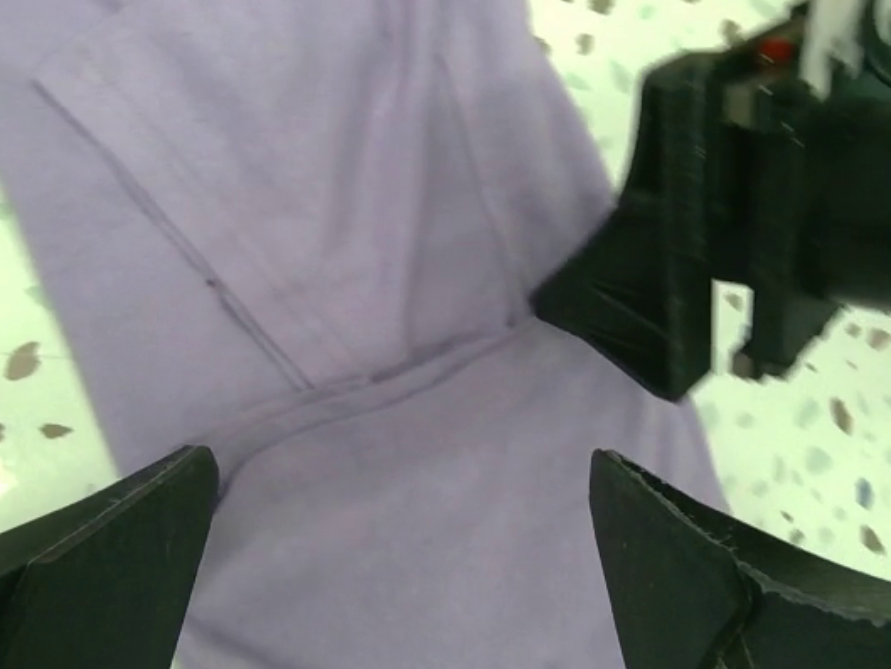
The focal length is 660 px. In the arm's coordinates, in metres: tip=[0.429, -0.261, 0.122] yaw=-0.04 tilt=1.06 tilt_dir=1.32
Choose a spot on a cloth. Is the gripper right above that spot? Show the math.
Cloth: pixel (359, 198)
Where the gripper would land: (310, 466)
Offset right in the image ≈ 0.016 m
Offset up in the image ≈ 0.111 m
Image right, in the arm's axes = (cos(yaw), sin(yaw)) = (cos(-0.04), sin(-0.04)) = (0.999, -0.040)
Image up, in the arm's axes = (-sin(yaw), cos(yaw)) = (0.040, 0.999)
Move = offset right * image right + offset up * image up = 0.016 * (0.999, -0.040) + 0.111 * (0.040, 0.999) = (0.020, 0.110) m
Goal = tip + move = (0.429, -0.261) + (0.020, 0.110) = (0.449, -0.151) m
Distance to move = sqrt(0.020^2 + 0.110^2) = 0.112 m
Lined up (within 0.02 m)? 0.112 >= 0.02, so no
